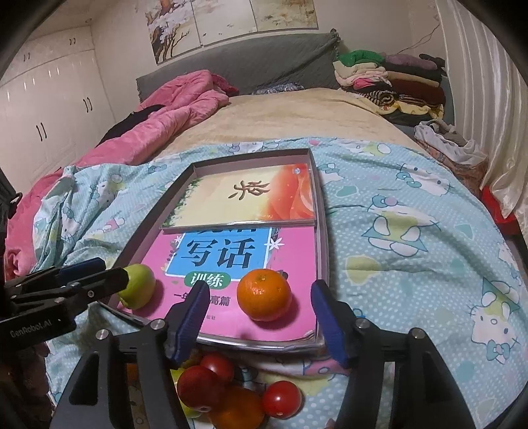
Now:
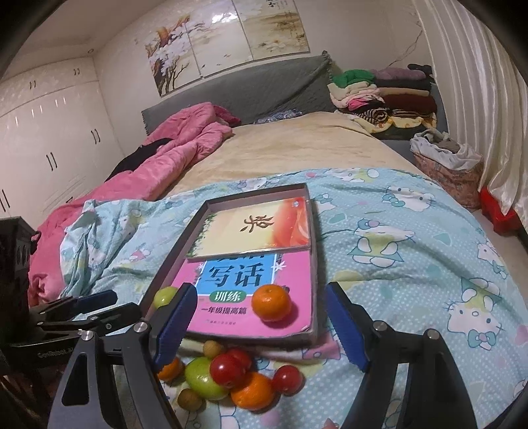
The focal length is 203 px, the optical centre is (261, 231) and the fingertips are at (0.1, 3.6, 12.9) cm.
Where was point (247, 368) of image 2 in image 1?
[227, 381]
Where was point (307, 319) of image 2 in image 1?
[311, 321]
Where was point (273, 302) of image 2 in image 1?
[267, 294]
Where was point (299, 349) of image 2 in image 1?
[299, 361]
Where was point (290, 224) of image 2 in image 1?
[290, 192]
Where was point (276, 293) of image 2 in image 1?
[272, 282]
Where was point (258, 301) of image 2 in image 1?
[247, 291]
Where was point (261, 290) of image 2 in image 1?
[252, 276]
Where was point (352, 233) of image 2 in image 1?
[366, 210]
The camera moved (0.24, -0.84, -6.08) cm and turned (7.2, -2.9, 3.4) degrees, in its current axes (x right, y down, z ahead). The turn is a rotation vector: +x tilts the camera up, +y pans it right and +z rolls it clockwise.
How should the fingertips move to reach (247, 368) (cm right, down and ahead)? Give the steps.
In image 1: (227, 381)
Lens distortion: too large to triangulate
Estimated depth ≈ 16.2 cm
Right of the camera ≈ -1.4 cm
Down from the camera ≈ 13.1 cm
Offset = (right, down, depth) − fingertips = (-1.4, 13.1, 16.2) − (0.1, 3.6, 12.9) = (-1.5, 9.5, 3.3) cm
Between the fingers? no
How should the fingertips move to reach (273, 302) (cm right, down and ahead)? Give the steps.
In image 1: (267, 294)
Lens distortion: small
With the camera's turn undone = (267, 294) rotated by (-7.2, 2.9, -3.4) degrees = (283, 323)
Shift in y = 323 − 302 = 21 px
Pixels from centre = 323 − 231 = 92 px
Depth = (focal length × move down − pixels from centre × move ahead) / shift = (203 × (-0.84) − 92 × (-6.08)) / 21 = (-170.52 − (-559.36)) / 21 = 388.84 / 21 = 18.5 cm
Right of the camera ≈ 1.1 cm
Down from the camera ≈ 6.8 cm
Offset = (right, down, depth) − fingertips = (1.1, 6.8, 18.5) − (0.1, 3.6, 12.9) = (1.0, 3.2, 5.6) cm
Between the fingers? no
